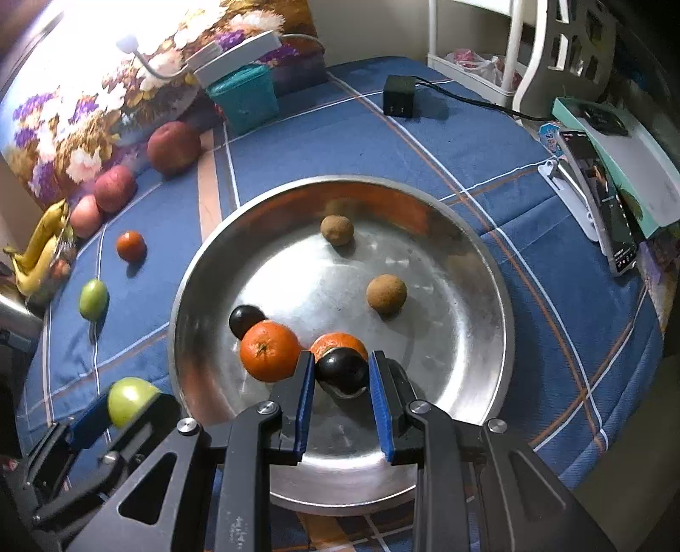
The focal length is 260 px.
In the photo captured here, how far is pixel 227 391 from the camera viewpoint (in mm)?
168

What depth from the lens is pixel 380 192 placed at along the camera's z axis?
18.4cm

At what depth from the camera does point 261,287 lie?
0.198 meters

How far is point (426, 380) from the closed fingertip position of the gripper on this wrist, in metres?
0.066

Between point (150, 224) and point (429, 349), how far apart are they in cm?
32.7

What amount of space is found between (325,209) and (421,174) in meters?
0.102

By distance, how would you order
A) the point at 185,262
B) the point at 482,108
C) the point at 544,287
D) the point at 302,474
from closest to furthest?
1. the point at 302,474
2. the point at 544,287
3. the point at 185,262
4. the point at 482,108

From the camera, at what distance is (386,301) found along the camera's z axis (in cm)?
16.2

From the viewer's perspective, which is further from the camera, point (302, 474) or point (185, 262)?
point (185, 262)

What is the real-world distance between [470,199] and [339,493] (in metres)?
0.248

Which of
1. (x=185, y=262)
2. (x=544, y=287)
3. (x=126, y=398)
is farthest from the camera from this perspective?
(x=185, y=262)

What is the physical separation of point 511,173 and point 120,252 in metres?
0.433

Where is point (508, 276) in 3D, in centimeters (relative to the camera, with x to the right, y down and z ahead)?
(13.3, -1.2, 17.3)

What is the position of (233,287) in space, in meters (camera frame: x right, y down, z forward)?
(-0.085, -0.003, 0.197)

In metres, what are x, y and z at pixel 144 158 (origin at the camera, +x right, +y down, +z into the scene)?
(-0.319, -0.219, 0.297)

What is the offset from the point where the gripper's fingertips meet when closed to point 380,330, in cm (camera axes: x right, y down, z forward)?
(2.7, -1.0, 4.6)

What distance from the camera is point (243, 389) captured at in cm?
17.0

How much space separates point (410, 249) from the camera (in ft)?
0.622

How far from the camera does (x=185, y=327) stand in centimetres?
16.7

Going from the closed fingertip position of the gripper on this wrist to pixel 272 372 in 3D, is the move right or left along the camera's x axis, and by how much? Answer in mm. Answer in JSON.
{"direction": "left", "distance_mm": 41}

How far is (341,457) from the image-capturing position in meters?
0.144

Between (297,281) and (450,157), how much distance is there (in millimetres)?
199

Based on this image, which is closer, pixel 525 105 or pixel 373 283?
pixel 373 283

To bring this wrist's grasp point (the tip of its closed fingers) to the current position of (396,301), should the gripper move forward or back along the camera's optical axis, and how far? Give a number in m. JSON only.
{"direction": "forward", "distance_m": 0.032}

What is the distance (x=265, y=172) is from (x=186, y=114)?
0.217 meters

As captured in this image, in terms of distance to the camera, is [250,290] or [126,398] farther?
[250,290]

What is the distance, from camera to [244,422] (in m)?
0.069
